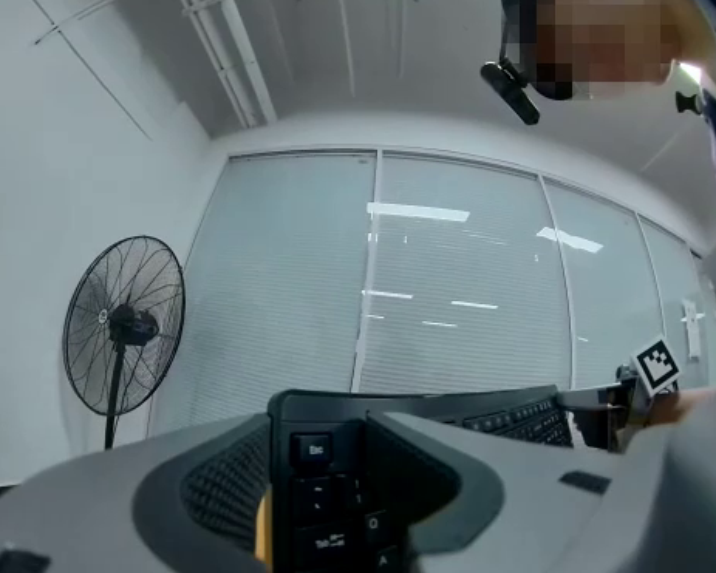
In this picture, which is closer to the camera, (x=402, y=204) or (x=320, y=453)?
(x=320, y=453)

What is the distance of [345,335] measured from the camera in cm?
97.2

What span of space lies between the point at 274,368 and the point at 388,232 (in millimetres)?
816

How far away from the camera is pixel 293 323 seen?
0.99 meters

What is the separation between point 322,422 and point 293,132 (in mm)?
1656

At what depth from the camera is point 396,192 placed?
3.836 ft

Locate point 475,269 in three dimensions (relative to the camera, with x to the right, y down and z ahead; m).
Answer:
(0.544, -0.082, 1.054)

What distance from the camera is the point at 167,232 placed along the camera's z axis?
1.08 m

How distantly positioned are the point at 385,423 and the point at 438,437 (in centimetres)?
2.3

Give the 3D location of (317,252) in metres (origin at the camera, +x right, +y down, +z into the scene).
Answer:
(-0.186, -0.162, 1.080)

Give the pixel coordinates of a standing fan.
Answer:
(124,331)

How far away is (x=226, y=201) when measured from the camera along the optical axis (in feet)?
3.89

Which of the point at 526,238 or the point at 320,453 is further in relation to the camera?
the point at 526,238

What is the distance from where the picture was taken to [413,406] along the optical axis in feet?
0.36

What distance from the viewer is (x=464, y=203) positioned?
1.15 meters

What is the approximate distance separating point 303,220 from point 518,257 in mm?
1075

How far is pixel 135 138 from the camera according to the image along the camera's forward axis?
797mm
